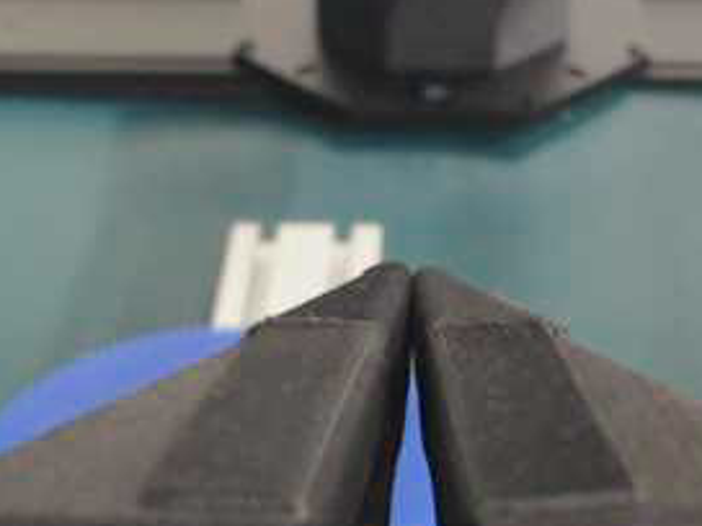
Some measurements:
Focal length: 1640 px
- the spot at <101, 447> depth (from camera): 10.9 centimetres
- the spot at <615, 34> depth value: 85.3 centimetres
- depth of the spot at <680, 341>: 64.8 centimetres
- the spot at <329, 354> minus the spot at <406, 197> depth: -61.7 centimetres
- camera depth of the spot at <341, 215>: 73.6 centimetres
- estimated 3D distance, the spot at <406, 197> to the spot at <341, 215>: 3.2 centimetres
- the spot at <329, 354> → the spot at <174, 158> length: 65.9 centimetres
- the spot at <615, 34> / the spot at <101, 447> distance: 77.1 centimetres
